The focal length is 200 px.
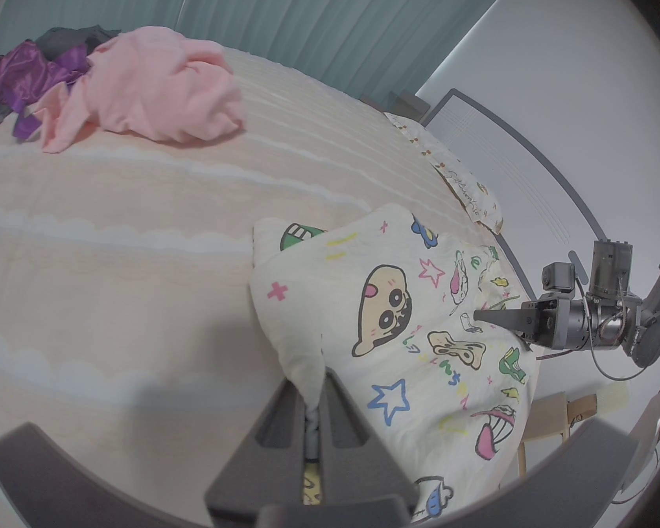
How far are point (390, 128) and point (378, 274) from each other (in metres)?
0.949

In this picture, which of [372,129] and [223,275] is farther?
[372,129]

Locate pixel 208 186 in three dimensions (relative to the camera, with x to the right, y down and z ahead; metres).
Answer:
(-0.087, -0.056, 0.126)

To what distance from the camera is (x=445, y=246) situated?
0.550 feet

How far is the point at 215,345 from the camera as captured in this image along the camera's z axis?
8.2 centimetres

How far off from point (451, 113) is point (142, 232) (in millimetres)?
1605

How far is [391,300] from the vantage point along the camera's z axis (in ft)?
0.362

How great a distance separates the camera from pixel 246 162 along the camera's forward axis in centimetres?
16.2

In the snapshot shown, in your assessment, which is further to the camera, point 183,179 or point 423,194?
point 423,194

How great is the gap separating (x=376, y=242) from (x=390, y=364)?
0.068m

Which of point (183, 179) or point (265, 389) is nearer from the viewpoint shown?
point (265, 389)

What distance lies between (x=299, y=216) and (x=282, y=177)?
0.049 m

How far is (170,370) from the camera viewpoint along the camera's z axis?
2.56 inches

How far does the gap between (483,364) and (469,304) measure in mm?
67

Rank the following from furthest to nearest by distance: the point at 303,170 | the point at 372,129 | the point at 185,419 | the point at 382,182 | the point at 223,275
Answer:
the point at 372,129 > the point at 382,182 > the point at 303,170 > the point at 223,275 > the point at 185,419

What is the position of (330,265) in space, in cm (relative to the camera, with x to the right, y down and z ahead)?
(0.0, 0.1, 9.7)

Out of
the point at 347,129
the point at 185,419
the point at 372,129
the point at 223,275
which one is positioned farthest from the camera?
the point at 372,129

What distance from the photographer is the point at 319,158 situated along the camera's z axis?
0.237m

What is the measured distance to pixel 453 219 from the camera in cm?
44.5

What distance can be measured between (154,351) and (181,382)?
0.71 inches

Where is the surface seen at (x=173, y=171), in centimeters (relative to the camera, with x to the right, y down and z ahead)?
(-11.4, -6.9, 11.6)

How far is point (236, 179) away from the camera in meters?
0.144

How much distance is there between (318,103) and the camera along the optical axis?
17.14 inches
